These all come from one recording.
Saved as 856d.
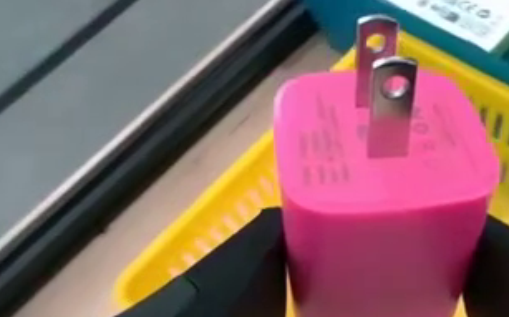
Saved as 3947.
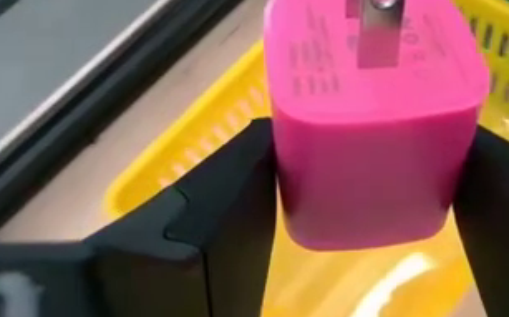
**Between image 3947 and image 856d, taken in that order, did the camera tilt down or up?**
Up

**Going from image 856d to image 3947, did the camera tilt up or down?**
Down

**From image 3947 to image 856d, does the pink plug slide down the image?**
Yes

